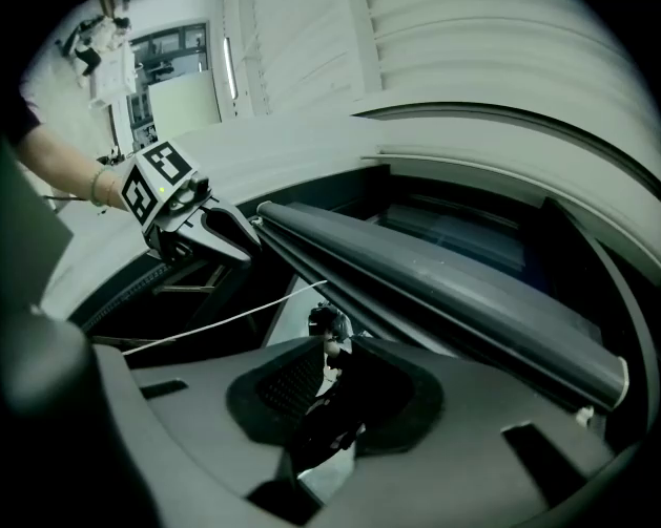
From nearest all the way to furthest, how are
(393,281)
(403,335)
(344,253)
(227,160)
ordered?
(403,335)
(393,281)
(344,253)
(227,160)

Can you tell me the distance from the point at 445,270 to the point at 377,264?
67mm

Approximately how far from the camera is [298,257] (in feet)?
0.752

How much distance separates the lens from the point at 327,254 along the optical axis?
8.28 inches

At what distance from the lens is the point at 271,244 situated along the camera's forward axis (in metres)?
0.291

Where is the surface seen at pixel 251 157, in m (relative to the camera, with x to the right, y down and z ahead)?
(-0.227, -0.301, 0.375)

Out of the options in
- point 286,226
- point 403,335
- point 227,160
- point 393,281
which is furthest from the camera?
point 227,160

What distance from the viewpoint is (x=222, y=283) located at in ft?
1.327

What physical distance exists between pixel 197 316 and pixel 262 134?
0.556 m

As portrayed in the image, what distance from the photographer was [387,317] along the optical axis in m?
0.136

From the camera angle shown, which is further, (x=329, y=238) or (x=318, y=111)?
(x=318, y=111)

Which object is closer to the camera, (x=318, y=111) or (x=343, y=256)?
(x=343, y=256)

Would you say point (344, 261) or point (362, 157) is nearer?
point (344, 261)

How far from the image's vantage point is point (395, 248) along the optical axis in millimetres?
170

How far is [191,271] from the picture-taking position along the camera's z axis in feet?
1.110

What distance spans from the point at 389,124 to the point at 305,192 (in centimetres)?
60.7

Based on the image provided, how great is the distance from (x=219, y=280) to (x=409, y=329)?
0.478 meters

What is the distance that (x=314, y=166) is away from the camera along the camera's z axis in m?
0.517

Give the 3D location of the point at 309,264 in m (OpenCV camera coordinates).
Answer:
(-0.029, 0.000, 0.214)

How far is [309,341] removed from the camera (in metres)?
0.098

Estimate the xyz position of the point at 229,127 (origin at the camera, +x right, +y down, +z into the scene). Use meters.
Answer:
(-0.268, -0.357, 0.295)

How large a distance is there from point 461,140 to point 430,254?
68.0 cm

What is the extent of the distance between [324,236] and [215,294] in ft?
1.281
